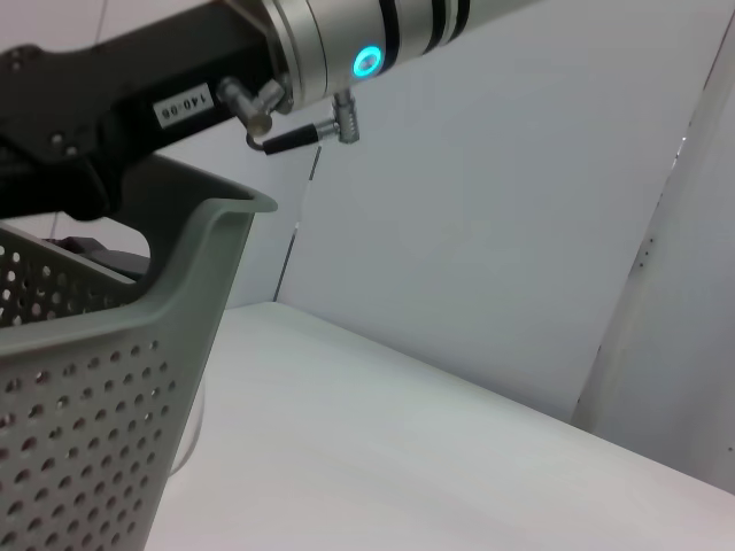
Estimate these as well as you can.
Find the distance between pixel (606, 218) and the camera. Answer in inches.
30.2 in
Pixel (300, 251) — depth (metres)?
0.874 m
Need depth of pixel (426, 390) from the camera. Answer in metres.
0.718 m
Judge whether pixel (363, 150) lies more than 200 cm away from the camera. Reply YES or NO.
NO
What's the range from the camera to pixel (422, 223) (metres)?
0.826 m
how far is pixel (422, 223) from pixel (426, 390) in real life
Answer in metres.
0.211 m
